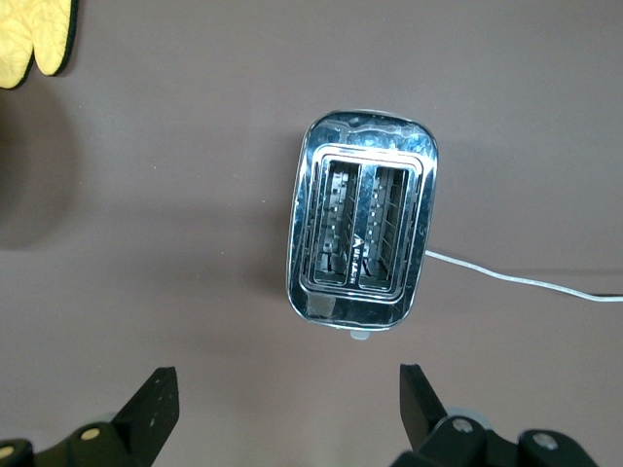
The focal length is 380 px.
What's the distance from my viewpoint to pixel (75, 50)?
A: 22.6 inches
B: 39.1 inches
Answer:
A
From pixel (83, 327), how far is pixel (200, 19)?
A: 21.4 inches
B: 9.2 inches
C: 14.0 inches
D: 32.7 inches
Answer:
A
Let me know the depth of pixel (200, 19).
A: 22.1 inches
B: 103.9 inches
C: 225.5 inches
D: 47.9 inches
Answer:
A
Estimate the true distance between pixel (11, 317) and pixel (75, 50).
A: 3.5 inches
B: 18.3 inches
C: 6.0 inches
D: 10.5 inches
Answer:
B
